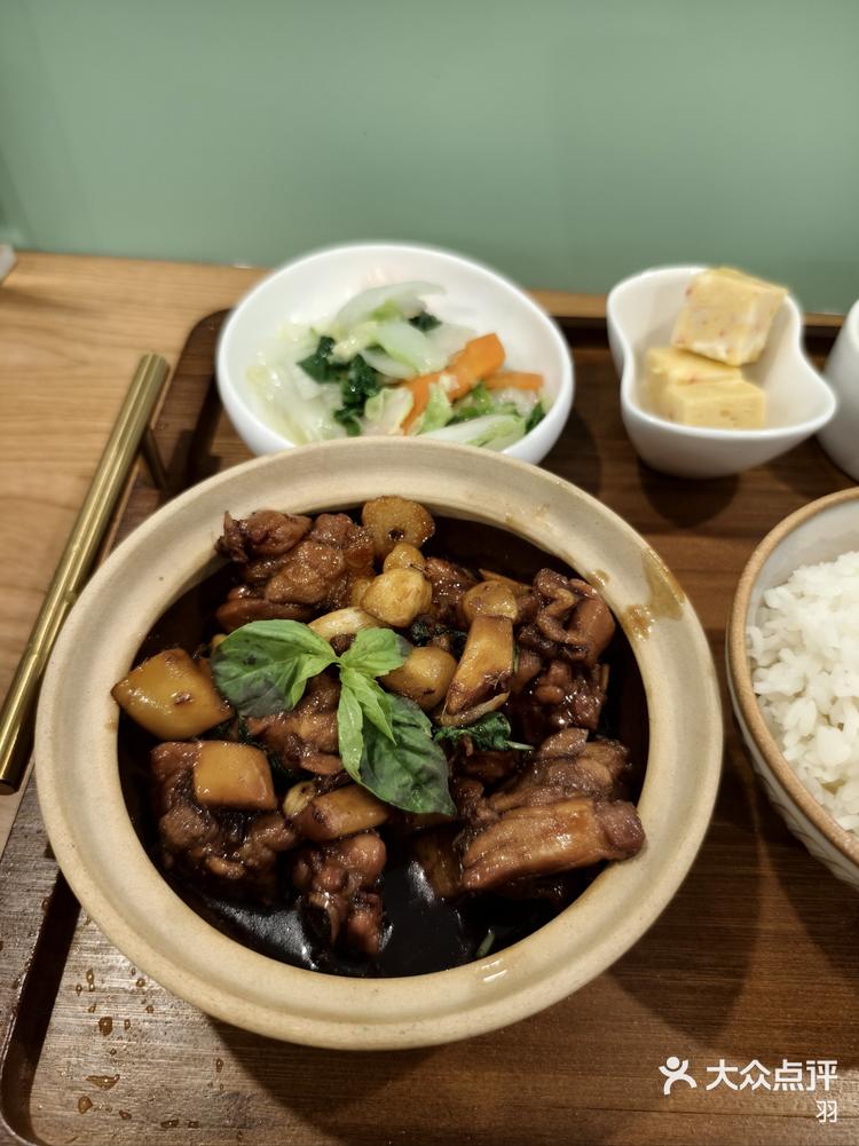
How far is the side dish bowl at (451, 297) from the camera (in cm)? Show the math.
Opposite edges: (216, 351), (574, 365)
Physical size ≈ 15.2 cm
Size in pixels = √((574 - 216)² + (365 - 351)²) = 358 px
Focal length ≈ 760 px
Depth = focal length × physical size / size in pixels = 760 × 15.2 / 358 = 32.3 cm
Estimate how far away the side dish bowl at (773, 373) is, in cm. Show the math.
Opposite edges: (619, 396), (835, 396)
Physical size ≈ 9.4 cm
Size in pixels = 835 - 619 = 216 px
Depth = focal length × physical size / size in pixels = 760 × 9.4 / 216 = 33.1 cm
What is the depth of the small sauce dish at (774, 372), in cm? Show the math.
Opposite edges: (619, 395), (835, 397)
Physical size ≈ 9.5 cm
Size in pixels = √((835 - 619)² + (397 - 395)²) = 216 px
Depth = focal length × physical size / size in pixels = 760 × 9.5 / 216 = 33.4 cm
